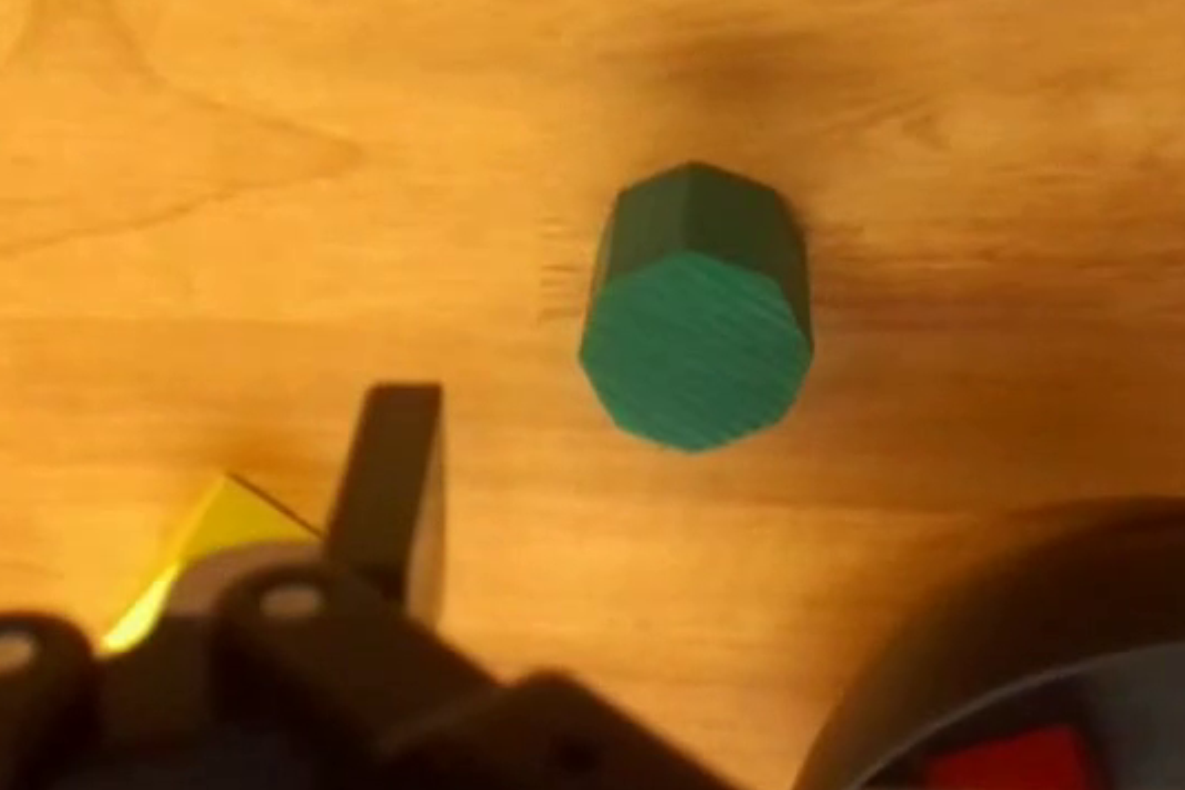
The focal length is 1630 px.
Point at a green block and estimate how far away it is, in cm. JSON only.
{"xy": [695, 329], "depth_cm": 27.1}
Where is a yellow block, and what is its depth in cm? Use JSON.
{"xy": [220, 518], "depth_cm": 33.5}
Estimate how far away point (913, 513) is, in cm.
33.0
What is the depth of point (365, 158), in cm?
30.6
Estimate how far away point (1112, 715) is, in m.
0.340
